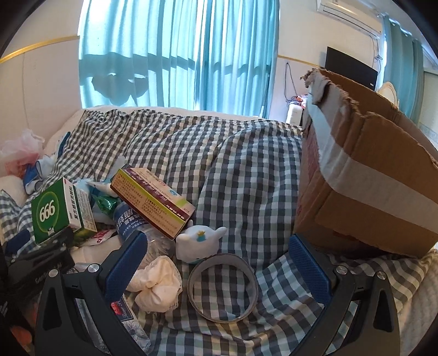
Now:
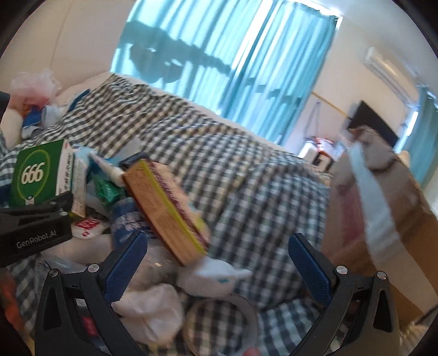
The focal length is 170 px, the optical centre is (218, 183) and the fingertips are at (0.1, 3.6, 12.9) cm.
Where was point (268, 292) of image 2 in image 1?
[262, 247]
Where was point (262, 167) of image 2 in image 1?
[227, 140]
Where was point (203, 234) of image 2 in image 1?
[187, 211]
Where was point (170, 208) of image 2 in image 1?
[150, 196]
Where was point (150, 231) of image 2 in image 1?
[142, 219]
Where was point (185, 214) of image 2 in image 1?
[166, 198]
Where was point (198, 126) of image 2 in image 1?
[168, 126]
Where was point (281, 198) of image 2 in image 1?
[252, 161]
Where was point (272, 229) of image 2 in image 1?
[249, 189]
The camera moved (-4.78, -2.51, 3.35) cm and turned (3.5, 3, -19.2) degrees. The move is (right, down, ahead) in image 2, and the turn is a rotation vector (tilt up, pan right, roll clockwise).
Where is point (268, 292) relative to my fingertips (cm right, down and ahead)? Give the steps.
Match in image 1: (262, 247)
Lens distortion: too large to triangulate
Estimated depth ≈ 17.6 cm
Right of the camera ≈ 6.3 cm
Down from the camera ≈ 13.8 cm
Offset = (right, down, depth) - fingertips = (6.3, 13.8, 17.6) - (0.1, 3.6, 12.9) = (6.2, 10.2, 4.7) cm
Would the fingertips close on that exact spot? no
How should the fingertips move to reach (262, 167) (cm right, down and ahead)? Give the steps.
Match in image 1: (227, 140)
Lens distortion: small
Without the rotation = (227, 140) rotated by (-3.5, -3, 19.2) degrees = (230, 155)
Parallax in x = 230 - 262 = -32 px
Pixels from centre = 230 - 218 = 12 px
Depth = (focal length × move right - pixels from centre × move ahead) / parallax = (170 × (-4.78) - 12 × 3.35) / (-32) = (-812.6 - 40.2) / (-32) = -852.8 / (-32) = 26.6 cm
Right of the camera ≈ 7.1 cm
Down from the camera ≈ -2.7 cm
Offset = (right, down, depth) - fingertips = (7.1, -2.7, 26.6) - (0.1, 3.6, 12.9) = (7.0, -6.3, 13.7) cm
Would the fingertips close on that exact spot? no
